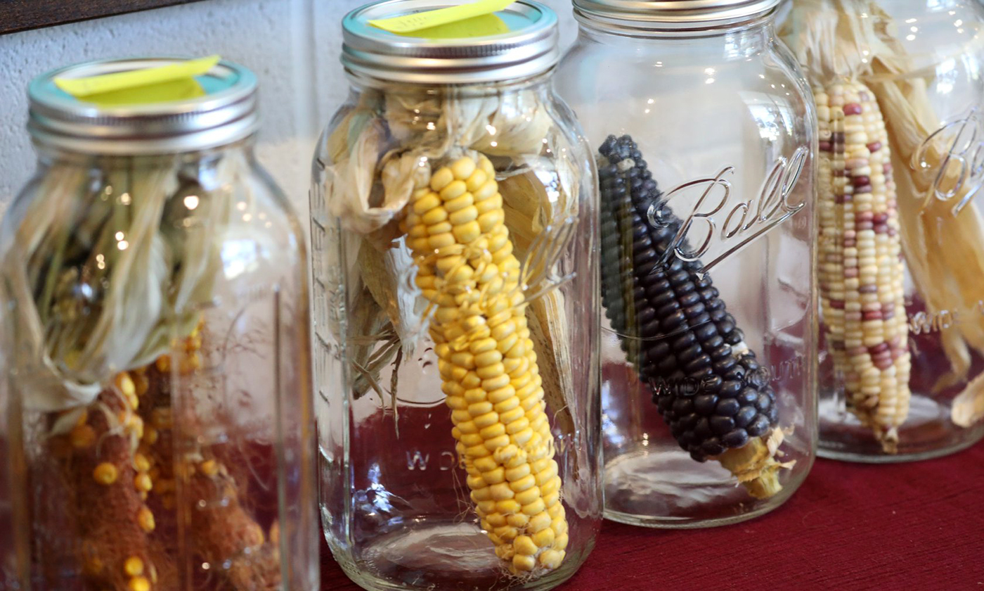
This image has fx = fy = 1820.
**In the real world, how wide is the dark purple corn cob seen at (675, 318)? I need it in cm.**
5.1 cm.

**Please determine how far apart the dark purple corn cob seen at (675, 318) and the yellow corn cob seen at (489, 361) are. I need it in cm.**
12.4 cm.

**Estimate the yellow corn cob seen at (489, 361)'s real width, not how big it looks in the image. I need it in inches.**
1.6 in.

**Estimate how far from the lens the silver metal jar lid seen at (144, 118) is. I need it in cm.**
68.3 cm.

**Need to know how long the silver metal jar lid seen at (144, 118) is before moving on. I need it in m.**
0.086 m.

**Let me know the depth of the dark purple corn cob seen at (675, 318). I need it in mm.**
860 mm.

